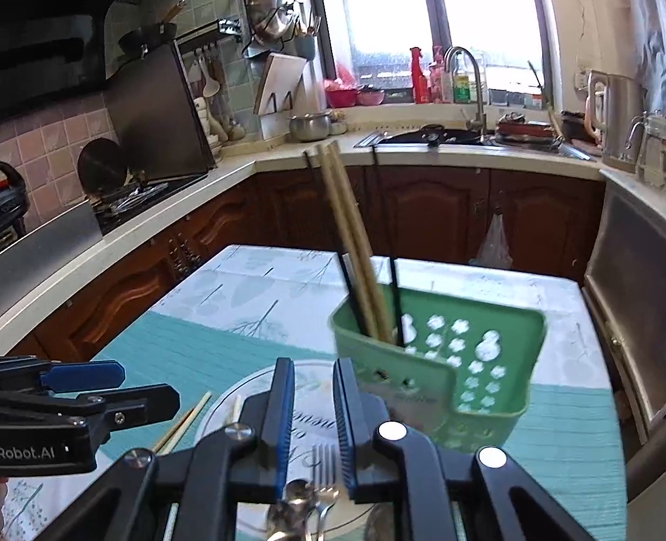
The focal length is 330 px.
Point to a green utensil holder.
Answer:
[489, 384]

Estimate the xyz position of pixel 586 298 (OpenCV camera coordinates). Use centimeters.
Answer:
(75.0, 7.3, 76.3)

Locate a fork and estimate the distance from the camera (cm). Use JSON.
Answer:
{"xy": [324, 482], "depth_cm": 22.9}

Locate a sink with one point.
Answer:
[430,136]

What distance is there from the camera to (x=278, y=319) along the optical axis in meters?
0.434

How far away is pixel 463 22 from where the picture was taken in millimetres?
1105

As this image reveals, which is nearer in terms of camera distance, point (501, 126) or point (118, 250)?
point (118, 250)

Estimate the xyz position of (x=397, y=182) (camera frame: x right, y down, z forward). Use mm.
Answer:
(184, -248, 898)

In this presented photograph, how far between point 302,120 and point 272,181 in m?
0.337

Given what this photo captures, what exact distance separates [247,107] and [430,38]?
89.9 cm

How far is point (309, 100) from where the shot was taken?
1256 mm

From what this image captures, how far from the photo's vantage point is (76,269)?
0.444m

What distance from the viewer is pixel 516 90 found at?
1110 millimetres

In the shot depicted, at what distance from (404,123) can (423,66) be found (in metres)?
0.290

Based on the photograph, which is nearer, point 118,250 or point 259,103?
point 118,250

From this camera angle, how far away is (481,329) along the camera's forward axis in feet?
0.651

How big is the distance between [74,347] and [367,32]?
164.1cm

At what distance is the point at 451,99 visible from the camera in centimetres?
121.7

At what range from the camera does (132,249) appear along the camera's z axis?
22.35 inches

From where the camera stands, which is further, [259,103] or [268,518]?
[259,103]
